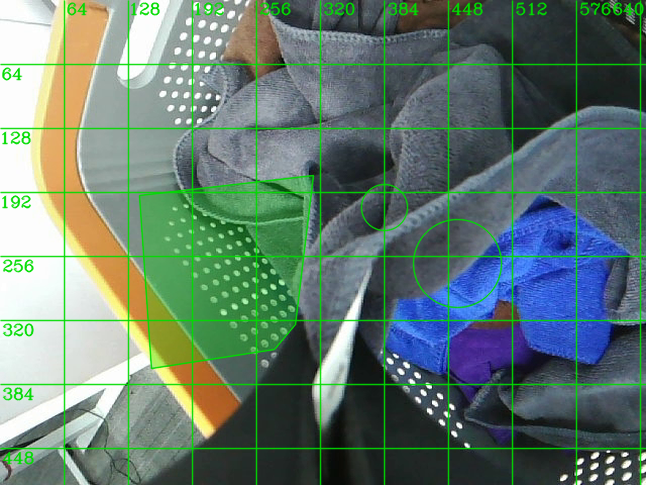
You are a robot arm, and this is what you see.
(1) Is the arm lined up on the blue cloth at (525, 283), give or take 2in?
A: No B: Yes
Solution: A
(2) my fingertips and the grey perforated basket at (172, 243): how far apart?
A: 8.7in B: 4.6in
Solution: A
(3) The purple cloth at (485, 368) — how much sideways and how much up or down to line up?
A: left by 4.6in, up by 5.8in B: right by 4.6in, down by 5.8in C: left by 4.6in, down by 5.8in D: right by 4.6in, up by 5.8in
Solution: B
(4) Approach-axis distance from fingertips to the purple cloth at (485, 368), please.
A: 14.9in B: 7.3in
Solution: B
